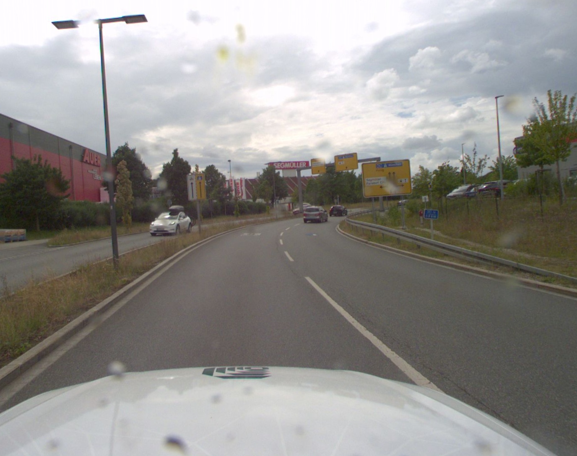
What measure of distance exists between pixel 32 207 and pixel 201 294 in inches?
1109

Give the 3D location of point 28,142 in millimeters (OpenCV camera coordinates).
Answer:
(-28838, -9332, 41016)

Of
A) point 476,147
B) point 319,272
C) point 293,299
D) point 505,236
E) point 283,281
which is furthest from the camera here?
point 476,147

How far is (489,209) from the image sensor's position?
20.8 meters

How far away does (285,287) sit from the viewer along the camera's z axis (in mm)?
8187

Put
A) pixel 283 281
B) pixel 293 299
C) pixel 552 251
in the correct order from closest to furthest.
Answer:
pixel 293 299 < pixel 283 281 < pixel 552 251

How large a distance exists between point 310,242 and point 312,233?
619 centimetres

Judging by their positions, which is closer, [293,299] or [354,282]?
[293,299]

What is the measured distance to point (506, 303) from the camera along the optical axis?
23.4 feet

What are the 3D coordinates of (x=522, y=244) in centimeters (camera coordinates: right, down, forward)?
(720, 48, 1411)

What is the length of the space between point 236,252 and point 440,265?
6802 millimetres

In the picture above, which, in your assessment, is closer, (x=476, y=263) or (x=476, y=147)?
(x=476, y=263)

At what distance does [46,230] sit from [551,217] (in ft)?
109

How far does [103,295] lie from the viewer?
6.80 m

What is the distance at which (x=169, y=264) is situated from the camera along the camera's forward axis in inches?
451

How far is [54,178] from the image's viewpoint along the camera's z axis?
98.2ft

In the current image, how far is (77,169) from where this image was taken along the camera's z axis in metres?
52.9

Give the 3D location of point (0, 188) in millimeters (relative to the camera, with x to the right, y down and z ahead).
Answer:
(-22653, -3022, 28822)

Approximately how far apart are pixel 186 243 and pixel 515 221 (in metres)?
13.9

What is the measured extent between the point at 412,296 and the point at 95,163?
6161 centimetres

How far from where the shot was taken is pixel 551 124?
1883 cm

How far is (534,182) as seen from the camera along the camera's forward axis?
92.4ft
